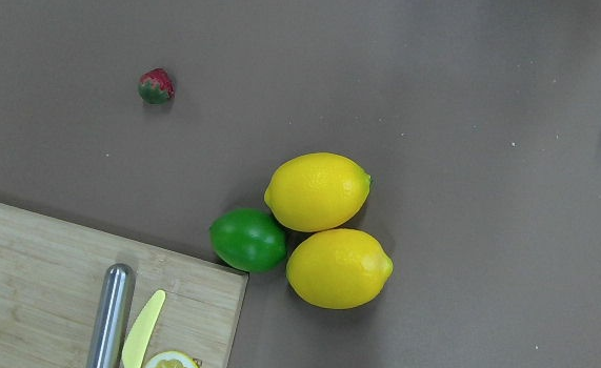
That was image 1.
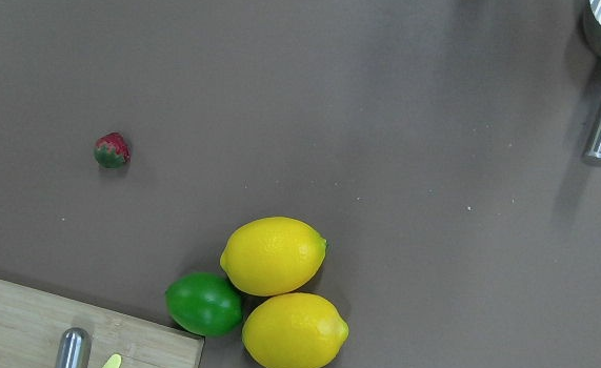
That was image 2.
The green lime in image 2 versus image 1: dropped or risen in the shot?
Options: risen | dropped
dropped
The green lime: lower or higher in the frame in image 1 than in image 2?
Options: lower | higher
higher
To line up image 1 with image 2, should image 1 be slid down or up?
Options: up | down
down
